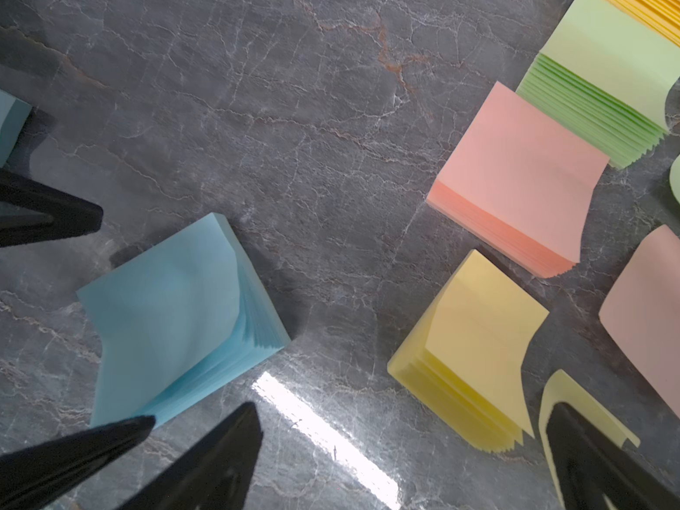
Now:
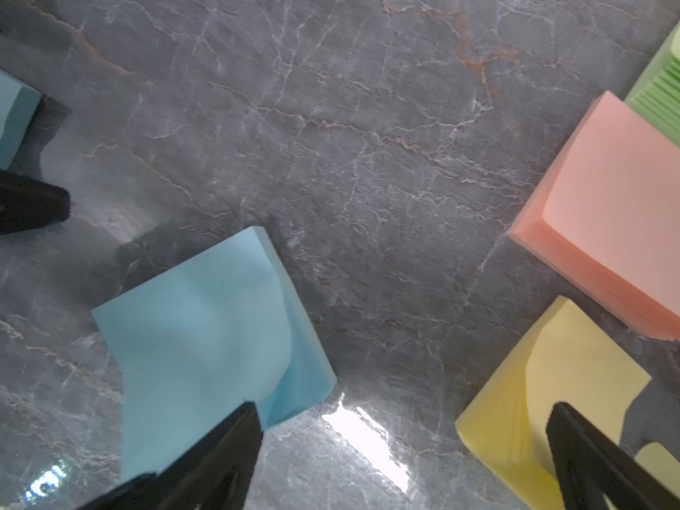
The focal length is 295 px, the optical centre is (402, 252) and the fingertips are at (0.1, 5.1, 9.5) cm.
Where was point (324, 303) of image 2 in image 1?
[272, 267]
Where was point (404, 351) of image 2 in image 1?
[342, 304]
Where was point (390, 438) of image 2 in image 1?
[331, 380]
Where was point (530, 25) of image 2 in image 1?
[438, 34]
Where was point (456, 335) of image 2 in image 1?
[386, 288]
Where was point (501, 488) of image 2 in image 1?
[430, 418]
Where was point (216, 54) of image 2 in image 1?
[179, 68]
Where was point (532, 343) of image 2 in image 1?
[444, 290]
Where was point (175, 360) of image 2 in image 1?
[147, 323]
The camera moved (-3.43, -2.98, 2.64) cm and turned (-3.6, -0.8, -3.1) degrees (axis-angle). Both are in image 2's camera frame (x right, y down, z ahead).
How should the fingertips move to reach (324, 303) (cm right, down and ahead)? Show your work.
In image 1: (272, 267)
Lens distortion: small
With the camera's turn undone = (272, 267) rotated by (3.6, 0.8, 3.1) degrees = (277, 242)
Parallax in y = 242 - 303 = -61 px
Pixels from centre = 242 - 252 = -10 px
Depth = (focal length × move down - pixels from centre × move ahead) / parallax = (295 × (-2.98) - (-10) × 2.64) / (-61) = (-879.1 - (-26.4)) / (-61) = -852.7 / (-61) = 14.0 cm
Right of the camera ≈ -3.7 cm
Down from the camera ≈ 2.2 cm
Offset = (right, down, depth) - fingertips = (-3.7, 2.2, 14.0) - (0.1, 5.1, 9.5) = (-3.8, -2.9, 4.5) cm
If I closed now, would that point be between the fingertips? no
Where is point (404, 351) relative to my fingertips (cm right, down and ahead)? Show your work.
In image 1: (342, 304)
Lens distortion: small
With the camera's turn undone = (342, 304) rotated by (3.6, 0.8, 3.1) degrees = (345, 282)
Parallax in y = 282 - 351 = -69 px
Pixels from centre = 282 - 252 = 30 px
Depth = (focal length × move down - pixels from centre × move ahead) / parallax = (295 × (-2.98) - 30 × 2.64) / (-69) = (-879.1 - 79.2) / (-69) = -958.3 / (-69) = 13.9 cm
Right of the camera ≈ 0.1 cm
Down from the camera ≈ 4.4 cm
Offset = (right, down, depth) - fingertips = (0.1, 4.4, 13.9) - (0.1, 5.1, 9.5) = (0.0, -0.7, 4.4) cm
If I closed now, would that point be between the fingertips? no
